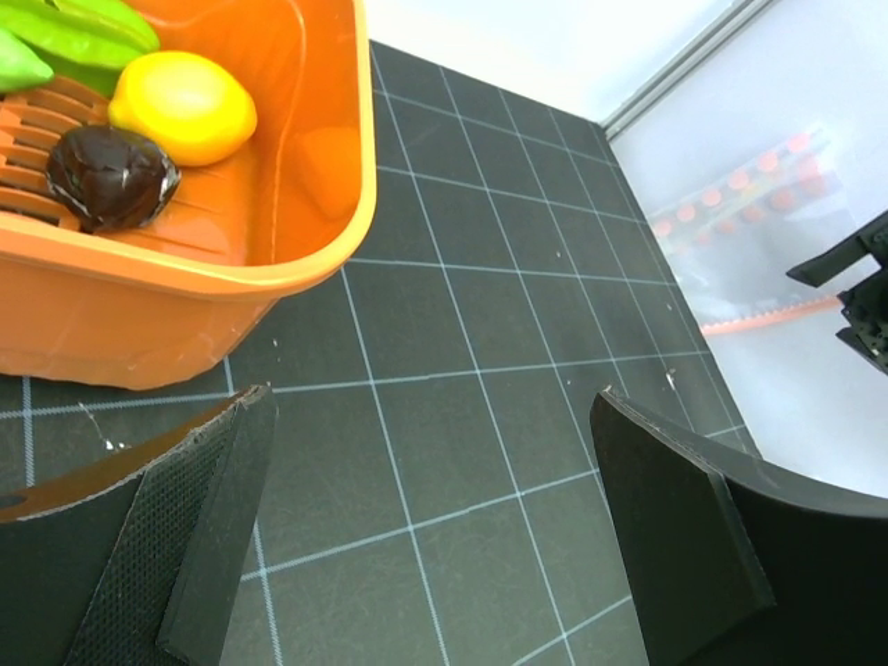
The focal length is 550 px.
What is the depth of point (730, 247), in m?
0.800
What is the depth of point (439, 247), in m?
0.524
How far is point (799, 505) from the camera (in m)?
0.069
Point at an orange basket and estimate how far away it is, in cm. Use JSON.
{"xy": [140, 308], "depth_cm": 20.5}
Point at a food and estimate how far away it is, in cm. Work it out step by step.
Pixel: (115, 179)
Edge pixels: (69, 209), (150, 142)
Size in the image = √((150 - 69)² + (209 - 142)²) = 105 px
True size ≈ 5.6 cm
Depth = focal length · true size / size in the image = 550 · 5.6 / 105 = 29.3 cm
